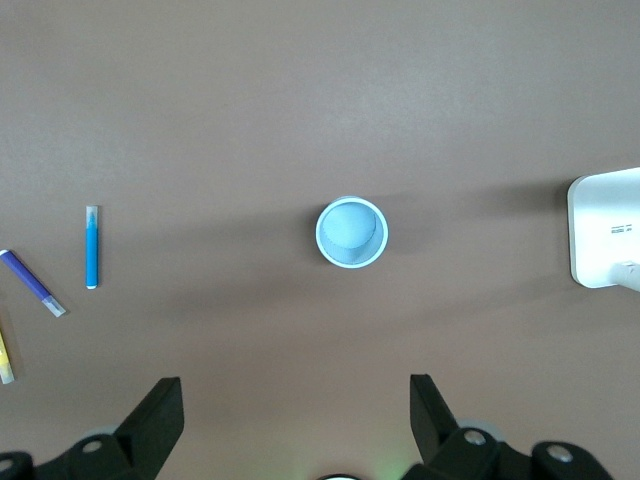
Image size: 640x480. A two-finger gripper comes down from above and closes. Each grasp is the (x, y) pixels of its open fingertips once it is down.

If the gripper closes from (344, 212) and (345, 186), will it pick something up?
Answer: Yes

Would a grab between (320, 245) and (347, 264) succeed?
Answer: No

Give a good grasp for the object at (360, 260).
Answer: [[360, 236], [389, 260]]

